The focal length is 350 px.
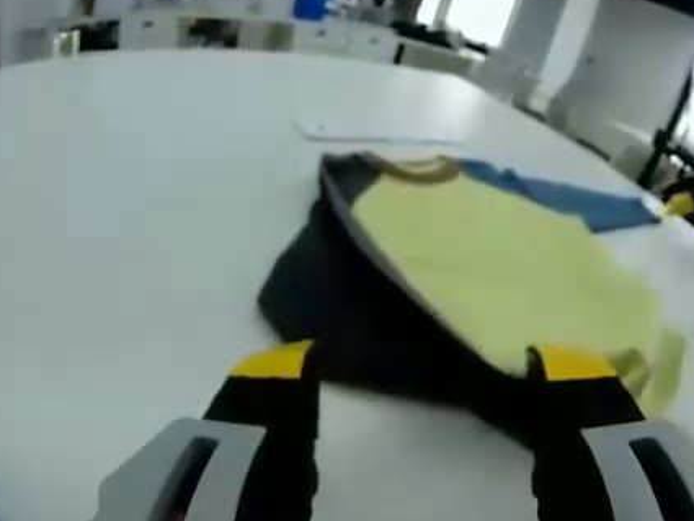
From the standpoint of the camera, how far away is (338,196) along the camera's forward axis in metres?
0.30

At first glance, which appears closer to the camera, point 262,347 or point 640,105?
point 262,347

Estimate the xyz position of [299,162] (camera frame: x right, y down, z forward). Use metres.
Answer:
(-0.054, -0.105, 0.367)

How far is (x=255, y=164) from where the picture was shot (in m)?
0.35

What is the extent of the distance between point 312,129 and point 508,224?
10.94 inches

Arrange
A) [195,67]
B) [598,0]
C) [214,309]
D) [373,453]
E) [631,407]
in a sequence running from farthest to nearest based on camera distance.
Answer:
[598,0], [195,67], [214,309], [373,453], [631,407]

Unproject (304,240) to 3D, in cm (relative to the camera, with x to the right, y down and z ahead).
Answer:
(-3.1, -1.4, 25.0)

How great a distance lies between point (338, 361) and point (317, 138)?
315 millimetres

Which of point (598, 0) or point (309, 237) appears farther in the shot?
point (598, 0)

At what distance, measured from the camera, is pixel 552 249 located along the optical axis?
308mm

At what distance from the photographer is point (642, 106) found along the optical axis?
281.4cm

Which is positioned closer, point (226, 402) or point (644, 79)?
point (226, 402)

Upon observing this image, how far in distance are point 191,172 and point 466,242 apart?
0.27 m

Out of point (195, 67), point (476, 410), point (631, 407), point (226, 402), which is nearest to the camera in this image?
point (631, 407)

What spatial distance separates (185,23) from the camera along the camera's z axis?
5.448 feet

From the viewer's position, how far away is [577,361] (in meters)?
0.09

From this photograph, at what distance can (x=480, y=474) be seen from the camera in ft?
0.49

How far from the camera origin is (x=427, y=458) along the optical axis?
15.6 centimetres

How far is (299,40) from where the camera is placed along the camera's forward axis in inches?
74.25

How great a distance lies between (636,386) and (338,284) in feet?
0.68

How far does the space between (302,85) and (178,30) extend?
1.71 meters

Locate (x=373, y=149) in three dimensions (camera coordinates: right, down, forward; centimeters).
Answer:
(3.1, -14.2, 42.9)

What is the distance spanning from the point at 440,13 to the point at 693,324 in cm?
638.1
